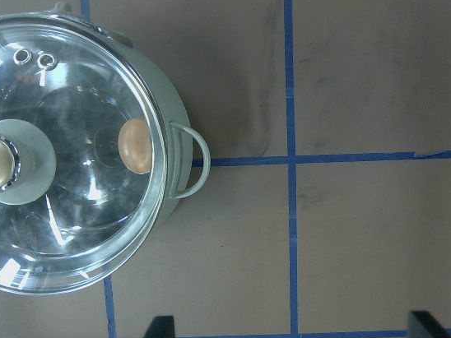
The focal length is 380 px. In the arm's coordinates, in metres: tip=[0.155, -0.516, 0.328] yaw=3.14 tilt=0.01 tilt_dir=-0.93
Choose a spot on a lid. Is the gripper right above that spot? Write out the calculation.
Lid: pixel (75, 211)
Where the gripper would land: (272, 206)
Offset right in the image ≈ -0.218 m
Offset up in the image ≈ 0.008 m
Image right, in the arm's axes = (cos(yaw), sin(yaw)) = (cos(3.14), sin(3.14)) = (-1.000, 0.002)
Image up, in the arm's axes = (-sin(yaw), cos(yaw)) = (-0.002, -1.000)
Move = offset right × image right + offset up × image up = -0.218 × (-1.000, 0.002) + 0.008 × (-0.002, -1.000) = (0.218, -0.008) m
New position = tip + move = (0.155, -0.516) + (0.218, -0.008) = (0.373, -0.524) m
Length of the move = √(0.218² + (-0.008)²) = 0.218 m
Lined up (within 0.02 m)? 0.218 ≥ 0.02, so no
